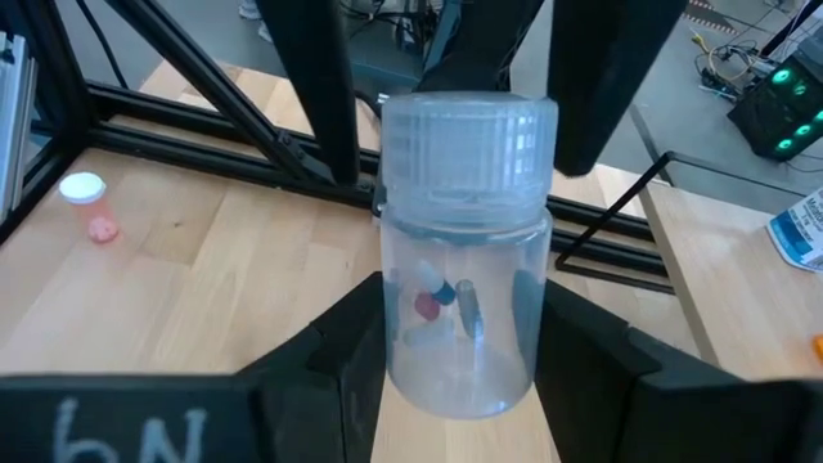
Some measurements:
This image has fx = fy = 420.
| gap fingertips the small pale bottle at 81,185 | 33.9 cm |
